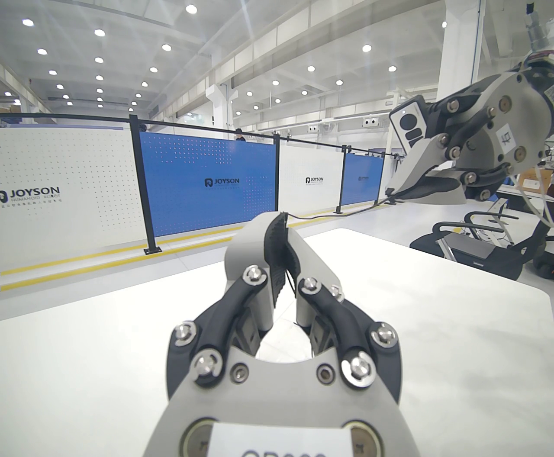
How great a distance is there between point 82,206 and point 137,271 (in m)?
0.616

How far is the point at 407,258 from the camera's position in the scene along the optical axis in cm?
58.1

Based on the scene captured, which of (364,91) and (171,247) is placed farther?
(364,91)

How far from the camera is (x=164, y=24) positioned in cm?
372.7

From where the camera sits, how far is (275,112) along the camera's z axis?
6.086 m

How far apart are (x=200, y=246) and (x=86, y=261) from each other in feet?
2.950

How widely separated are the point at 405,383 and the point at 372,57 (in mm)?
6292

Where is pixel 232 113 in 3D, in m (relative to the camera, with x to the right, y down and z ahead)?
(-1.489, -3.497, 6.213)

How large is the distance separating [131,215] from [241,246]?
1941 millimetres

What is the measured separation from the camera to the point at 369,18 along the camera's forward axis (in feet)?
13.156

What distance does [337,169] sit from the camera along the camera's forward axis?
126.49 inches

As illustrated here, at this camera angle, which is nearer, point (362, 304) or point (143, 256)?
point (362, 304)

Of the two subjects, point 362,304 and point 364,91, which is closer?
point 362,304

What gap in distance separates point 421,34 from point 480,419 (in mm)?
6447

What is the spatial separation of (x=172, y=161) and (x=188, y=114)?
5.694 meters

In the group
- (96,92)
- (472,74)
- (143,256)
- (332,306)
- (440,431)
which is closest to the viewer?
(332,306)

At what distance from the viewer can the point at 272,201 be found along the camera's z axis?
8.347 ft

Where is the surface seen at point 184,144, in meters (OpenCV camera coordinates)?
(-0.822, -0.711, 1.719)

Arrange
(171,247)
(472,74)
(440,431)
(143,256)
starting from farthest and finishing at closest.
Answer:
1. (472,74)
2. (171,247)
3. (143,256)
4. (440,431)

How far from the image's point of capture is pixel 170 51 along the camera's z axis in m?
4.461

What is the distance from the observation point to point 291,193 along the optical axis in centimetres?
279.6

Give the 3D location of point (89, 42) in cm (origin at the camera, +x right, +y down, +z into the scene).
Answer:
(-384.9, -371.9, 366.9)

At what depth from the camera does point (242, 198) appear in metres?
2.255
